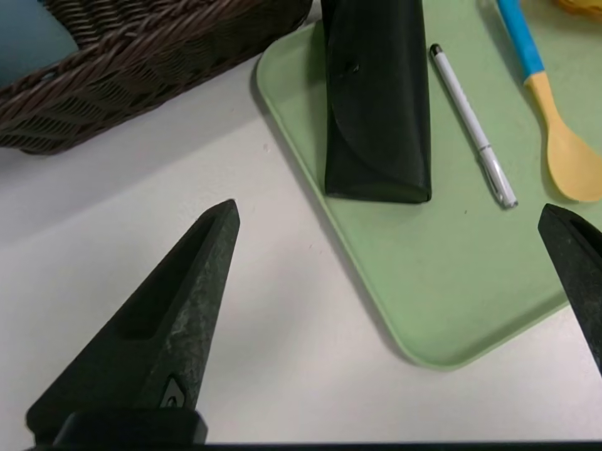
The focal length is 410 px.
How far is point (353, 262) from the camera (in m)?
0.279
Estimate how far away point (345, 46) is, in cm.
27.6
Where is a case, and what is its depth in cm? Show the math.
Location: (375, 99)
Edges: (327, 102), (428, 101)
Apparent size = √((428 - 327)² + (102 - 101)²) = 101 px
Actual size ≈ 6.8 cm
Depth = focal length · actual size / apparent size = 410 · 6.8 / 101 = 27.6 cm
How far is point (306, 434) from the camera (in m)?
0.263
